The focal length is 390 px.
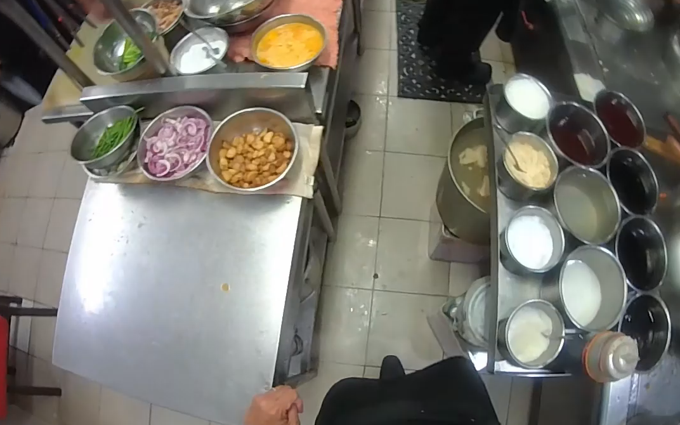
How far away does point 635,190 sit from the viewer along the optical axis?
0.71 metres

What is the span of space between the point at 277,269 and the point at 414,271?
3.235ft

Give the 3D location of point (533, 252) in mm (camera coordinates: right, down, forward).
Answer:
(367, 71, 673)

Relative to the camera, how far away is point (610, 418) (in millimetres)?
596

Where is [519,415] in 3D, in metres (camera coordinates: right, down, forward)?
(0.734, 0.800, 1.292)

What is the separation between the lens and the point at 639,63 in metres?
0.93

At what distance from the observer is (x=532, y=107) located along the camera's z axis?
0.73m

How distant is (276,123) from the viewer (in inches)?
30.85

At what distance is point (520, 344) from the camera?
2.050ft

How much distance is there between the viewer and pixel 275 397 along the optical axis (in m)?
0.58

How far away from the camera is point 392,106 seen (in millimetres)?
1858

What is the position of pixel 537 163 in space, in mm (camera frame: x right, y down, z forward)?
(404, -106, 723)

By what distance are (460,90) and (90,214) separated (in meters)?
1.66

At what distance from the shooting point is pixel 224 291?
0.70 metres

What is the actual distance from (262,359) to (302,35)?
703 mm
